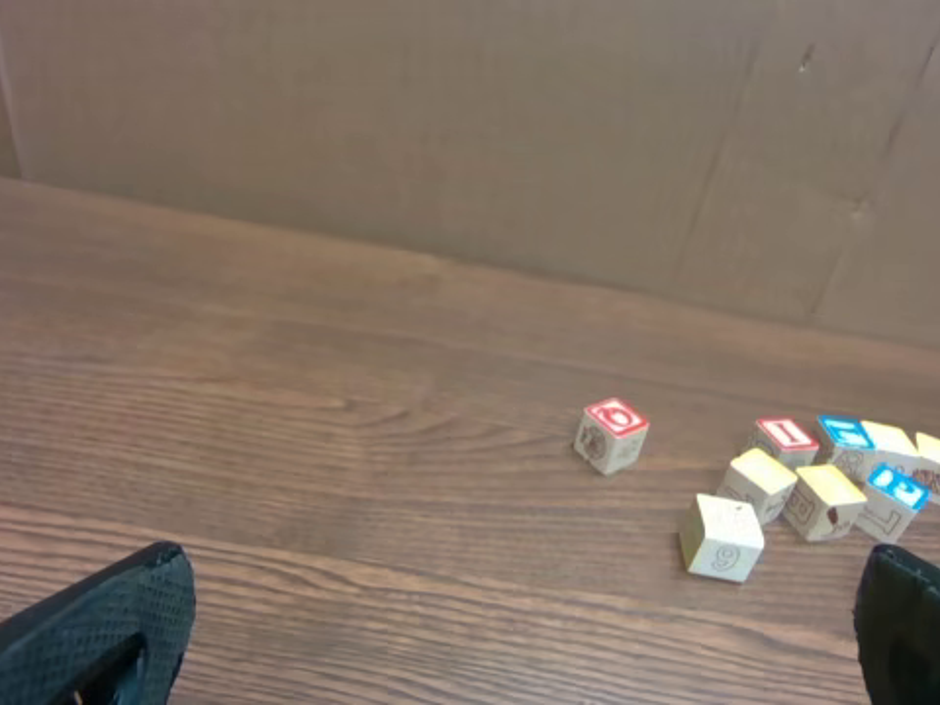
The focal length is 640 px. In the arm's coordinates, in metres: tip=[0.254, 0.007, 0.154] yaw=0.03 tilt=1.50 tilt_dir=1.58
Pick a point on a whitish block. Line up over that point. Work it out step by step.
Whitish block: pixel (725, 537)
Where the gripper would land: below the image
Error right in the image ≈ 0.133 m
Error up in the image ≈ 0.158 m
Image right, in the arm's axes = (cos(yaw), sin(yaw)) = (cos(0.03), sin(0.03)) = (1.000, 0.030)
Image up, in the arm's axes = (-sin(yaw), cos(yaw)) = (-0.030, 1.000)
Move = error right × image right + error up × image up = 0.133 × (1.000, 0.030) + 0.158 × (-0.030, 1.000) = (0.128, 0.162) m
Target = tip + move = (0.254, 0.007) + (0.128, 0.162) = (0.382, 0.169) m
Length of the move = √(0.128² + 0.162²) = 0.206 m
Lined up to begin with (within 0.02 m)? 0.206 ≥ 0.02, so no
